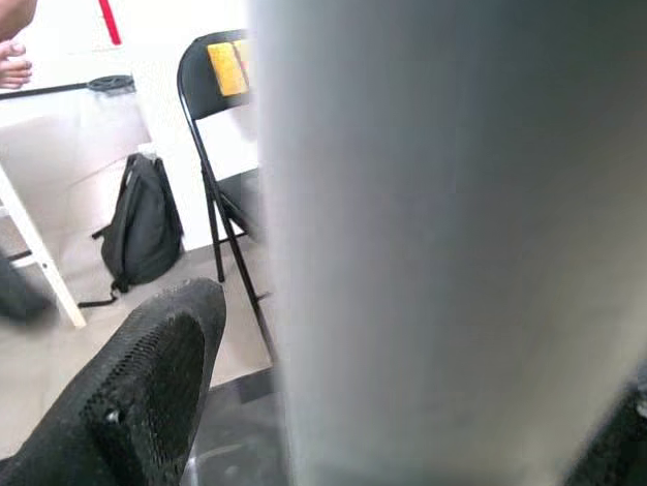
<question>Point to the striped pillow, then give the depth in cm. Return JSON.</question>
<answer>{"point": null, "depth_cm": null}</answer>
